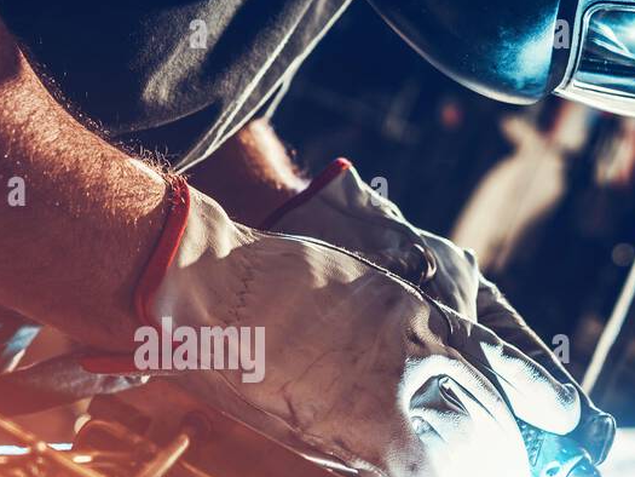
Camera distance of pixel (107,423)?
=> 56.4cm
what depth is the welding glove at (350,363) at
=> 53.4cm
Does the glove cuff at (163,247) sit beyond the 20cm mark from the camera? Reply YES or NO.
=> YES
How far is the glove cuff at (163,247) away from pixel (236,338)?
=> 5.2cm
